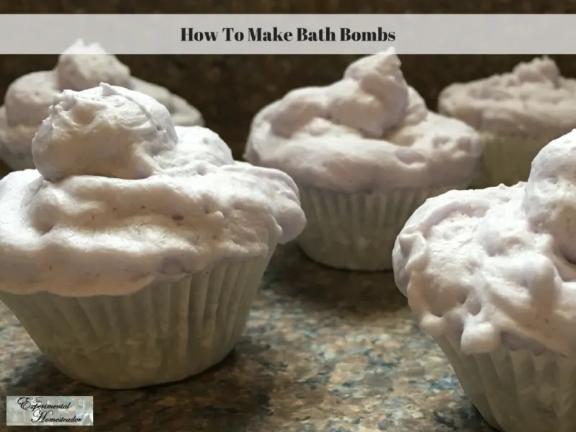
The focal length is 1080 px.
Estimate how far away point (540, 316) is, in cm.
26.2
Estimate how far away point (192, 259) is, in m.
0.286
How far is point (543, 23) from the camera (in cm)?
44.0
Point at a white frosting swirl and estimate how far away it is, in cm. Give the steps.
Location: (363, 133)
Opposite edges: (251, 127), (478, 142)
Span in pixels = √((478 - 251)² + (142 - 127)²) = 227 px
Physical span ≈ 7.7 cm
Distance = focal length × physical span / span in pixels = 1080 × 7.7 / 227 = 36.6 cm
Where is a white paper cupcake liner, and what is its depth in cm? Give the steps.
Location: (357, 224)
Opposite edges: (297, 240), (466, 186)
Span in pixels = √((466 - 297)² + (240 - 186)²) = 177 px
Physical span ≈ 6.0 cm
Distance = focal length × physical span / span in pixels = 1080 × 6.0 / 177 = 36.6 cm
